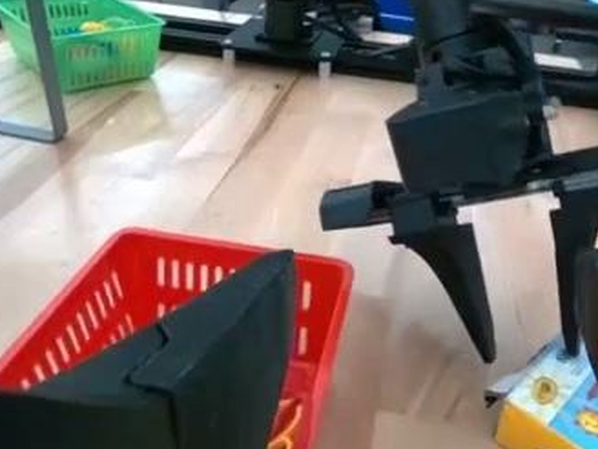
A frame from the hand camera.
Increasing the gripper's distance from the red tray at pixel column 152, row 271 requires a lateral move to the right.
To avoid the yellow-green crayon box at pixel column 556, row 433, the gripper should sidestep left.
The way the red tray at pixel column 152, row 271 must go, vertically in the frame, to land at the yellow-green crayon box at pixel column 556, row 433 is down.
